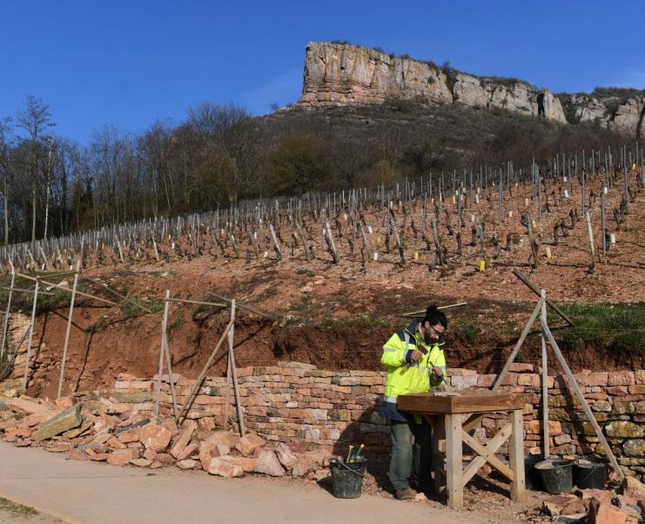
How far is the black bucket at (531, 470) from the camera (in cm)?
717.6
